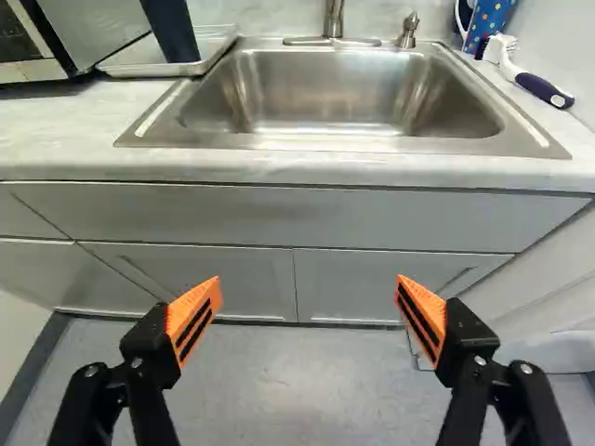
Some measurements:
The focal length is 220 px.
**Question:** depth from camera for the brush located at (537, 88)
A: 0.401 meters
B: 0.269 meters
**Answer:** A: 0.401 meters

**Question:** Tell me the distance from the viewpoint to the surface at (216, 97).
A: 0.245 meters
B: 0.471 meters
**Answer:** B: 0.471 meters

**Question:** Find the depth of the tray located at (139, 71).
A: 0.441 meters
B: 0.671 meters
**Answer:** A: 0.441 meters

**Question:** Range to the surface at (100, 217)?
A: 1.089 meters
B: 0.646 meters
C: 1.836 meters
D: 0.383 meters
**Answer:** D: 0.383 meters

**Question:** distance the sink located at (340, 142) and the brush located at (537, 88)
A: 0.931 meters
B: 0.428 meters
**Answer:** B: 0.428 meters

